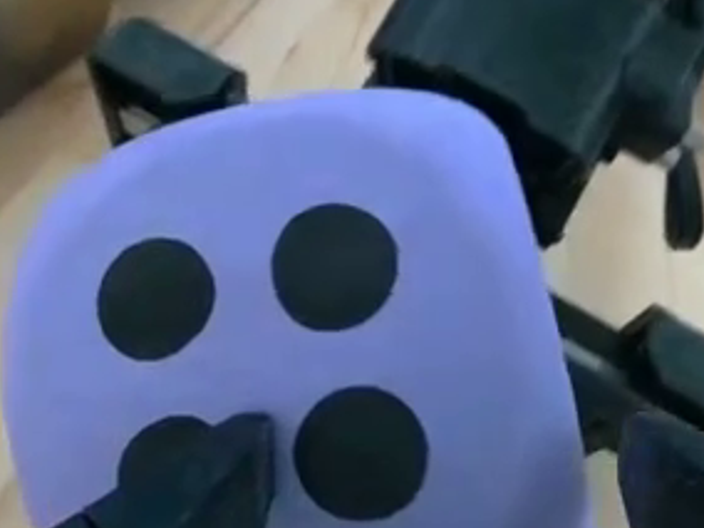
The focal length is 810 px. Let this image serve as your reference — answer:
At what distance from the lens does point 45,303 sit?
11.8 cm

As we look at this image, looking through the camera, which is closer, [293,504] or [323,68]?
[293,504]

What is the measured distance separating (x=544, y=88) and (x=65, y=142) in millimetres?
166

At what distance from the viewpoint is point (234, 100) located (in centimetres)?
19.8

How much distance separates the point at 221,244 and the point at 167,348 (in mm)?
17

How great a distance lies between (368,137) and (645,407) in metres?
0.093

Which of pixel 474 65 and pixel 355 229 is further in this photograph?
pixel 474 65

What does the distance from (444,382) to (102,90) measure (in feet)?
0.416

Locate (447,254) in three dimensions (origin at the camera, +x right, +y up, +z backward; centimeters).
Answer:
(1.3, 0.1, -11.0)

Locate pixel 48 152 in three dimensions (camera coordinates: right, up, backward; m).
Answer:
(-0.093, 0.034, -0.252)

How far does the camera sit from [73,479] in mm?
114

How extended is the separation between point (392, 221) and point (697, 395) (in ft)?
0.296

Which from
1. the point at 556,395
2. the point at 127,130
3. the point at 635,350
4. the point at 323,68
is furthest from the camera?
the point at 323,68

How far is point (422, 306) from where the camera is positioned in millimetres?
110

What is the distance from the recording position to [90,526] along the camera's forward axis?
7.1 centimetres

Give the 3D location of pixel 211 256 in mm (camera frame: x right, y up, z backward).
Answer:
(-20, 1, -116)

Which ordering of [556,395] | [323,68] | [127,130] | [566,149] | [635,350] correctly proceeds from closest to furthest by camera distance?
1. [556,395]
2. [566,149]
3. [635,350]
4. [127,130]
5. [323,68]

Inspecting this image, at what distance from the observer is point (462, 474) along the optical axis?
106 mm

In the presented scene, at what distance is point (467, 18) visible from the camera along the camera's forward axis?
151mm

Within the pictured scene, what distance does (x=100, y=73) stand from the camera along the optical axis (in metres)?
0.193

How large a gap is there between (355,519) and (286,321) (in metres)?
0.029

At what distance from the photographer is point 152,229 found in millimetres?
118

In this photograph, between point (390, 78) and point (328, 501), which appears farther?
point (390, 78)
